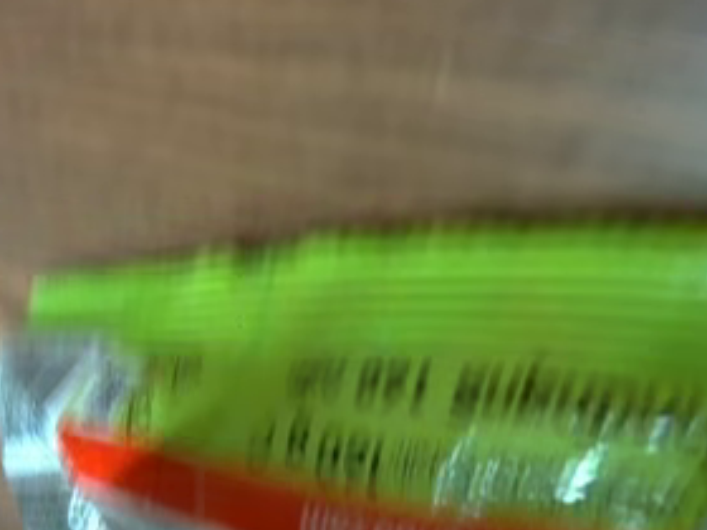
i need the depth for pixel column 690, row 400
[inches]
Pixel column 690, row 400 lies at roughly 3.6 inches from the camera.
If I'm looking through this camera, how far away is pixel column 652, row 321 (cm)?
The camera sees pixel column 652, row 321 at a depth of 9.1 centimeters.
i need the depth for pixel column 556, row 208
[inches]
The range from the camera to pixel column 556, row 208 is 3.9 inches.
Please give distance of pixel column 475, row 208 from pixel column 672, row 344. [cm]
Straight-line distance, pixel column 475, row 208 to pixel column 672, row 344: 3.0 centimeters.
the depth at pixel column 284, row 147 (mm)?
The distance from the camera to pixel column 284, row 147 is 121 millimeters.
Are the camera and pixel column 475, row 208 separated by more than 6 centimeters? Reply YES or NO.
YES
